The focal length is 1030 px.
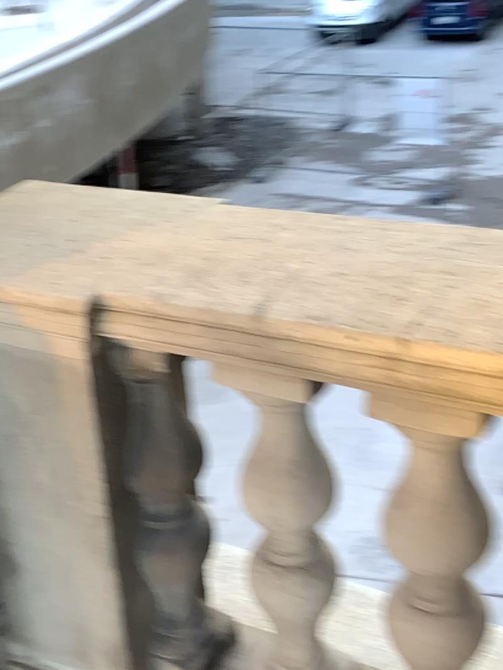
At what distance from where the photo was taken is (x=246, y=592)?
1666mm

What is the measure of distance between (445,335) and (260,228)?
14.8 inches

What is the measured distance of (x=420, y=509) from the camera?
1387mm

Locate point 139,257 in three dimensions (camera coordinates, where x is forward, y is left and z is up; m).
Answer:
(1.38, 0.15, 0.10)

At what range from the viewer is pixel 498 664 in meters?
1.97

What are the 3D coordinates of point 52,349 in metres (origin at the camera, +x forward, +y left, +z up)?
(1.46, 0.29, -0.02)

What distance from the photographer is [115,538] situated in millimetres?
1628

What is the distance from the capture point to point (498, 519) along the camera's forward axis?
1.37 meters

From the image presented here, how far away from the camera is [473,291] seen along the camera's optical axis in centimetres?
121

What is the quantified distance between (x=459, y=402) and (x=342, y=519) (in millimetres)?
648

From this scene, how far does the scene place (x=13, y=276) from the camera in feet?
4.51

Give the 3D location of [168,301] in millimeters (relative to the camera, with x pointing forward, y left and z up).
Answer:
(1293, 105, 43)

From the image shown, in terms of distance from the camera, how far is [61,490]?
159 centimetres

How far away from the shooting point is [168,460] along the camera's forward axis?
1.61m
